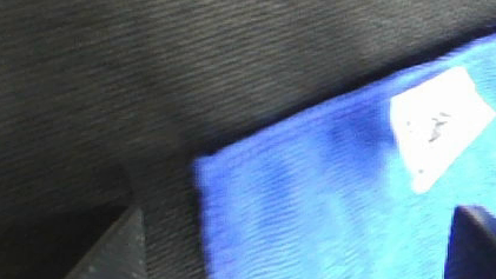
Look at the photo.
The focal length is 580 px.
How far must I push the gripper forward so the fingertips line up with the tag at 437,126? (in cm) 3.6 cm in the pointing direction.
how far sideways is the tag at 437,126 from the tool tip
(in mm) Looks like 37 mm to the right.
